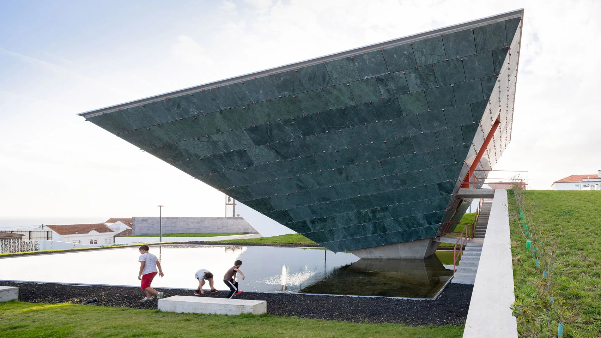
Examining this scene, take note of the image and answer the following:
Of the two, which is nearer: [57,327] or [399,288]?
[57,327]

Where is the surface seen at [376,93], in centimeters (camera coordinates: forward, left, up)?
(1195, -235, 233)

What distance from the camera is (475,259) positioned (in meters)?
12.2

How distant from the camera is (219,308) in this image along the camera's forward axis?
25.4 ft

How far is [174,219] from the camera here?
4684cm

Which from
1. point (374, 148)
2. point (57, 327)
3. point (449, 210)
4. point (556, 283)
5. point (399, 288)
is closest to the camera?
point (556, 283)

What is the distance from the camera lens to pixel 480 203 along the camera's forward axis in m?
23.5

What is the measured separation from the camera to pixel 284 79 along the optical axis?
1184cm

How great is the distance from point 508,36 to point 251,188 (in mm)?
9759

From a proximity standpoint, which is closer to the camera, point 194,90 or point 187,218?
point 194,90

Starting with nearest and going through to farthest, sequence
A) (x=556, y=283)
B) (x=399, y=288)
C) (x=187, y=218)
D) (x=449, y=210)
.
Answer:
(x=556, y=283), (x=399, y=288), (x=449, y=210), (x=187, y=218)

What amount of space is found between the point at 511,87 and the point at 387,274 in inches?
319

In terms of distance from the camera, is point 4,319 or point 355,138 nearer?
point 4,319

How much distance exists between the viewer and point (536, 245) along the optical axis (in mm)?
7066

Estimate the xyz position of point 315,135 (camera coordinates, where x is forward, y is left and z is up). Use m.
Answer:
(13.06, -0.49, 1.13)

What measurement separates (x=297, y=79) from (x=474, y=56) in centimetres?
510

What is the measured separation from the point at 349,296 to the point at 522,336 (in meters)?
6.10

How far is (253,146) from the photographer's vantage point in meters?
13.5

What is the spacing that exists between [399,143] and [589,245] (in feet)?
21.5

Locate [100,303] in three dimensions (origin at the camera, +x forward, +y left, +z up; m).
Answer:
(9.30, 4.78, -3.22)

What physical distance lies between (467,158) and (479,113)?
198cm

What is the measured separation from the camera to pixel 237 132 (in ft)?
43.0

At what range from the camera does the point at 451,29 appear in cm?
1052
